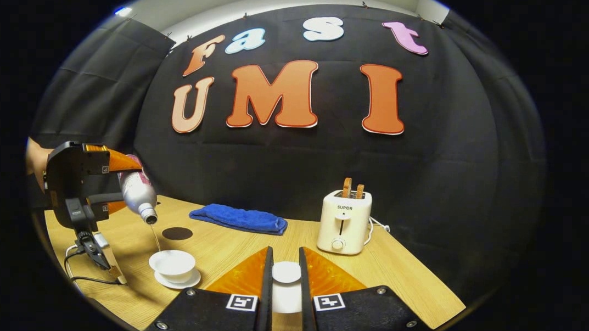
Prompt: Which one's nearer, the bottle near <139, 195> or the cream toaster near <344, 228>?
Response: The bottle is nearer.

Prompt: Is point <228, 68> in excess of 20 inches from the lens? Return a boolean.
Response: true

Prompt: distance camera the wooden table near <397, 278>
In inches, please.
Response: Approximately 9.5 inches.

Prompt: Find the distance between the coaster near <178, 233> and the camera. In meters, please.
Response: 0.411 meters.

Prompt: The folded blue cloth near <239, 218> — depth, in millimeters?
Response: The depth is 591 millimeters.

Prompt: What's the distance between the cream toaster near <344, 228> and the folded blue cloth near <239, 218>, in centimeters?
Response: ~39.1 centimeters

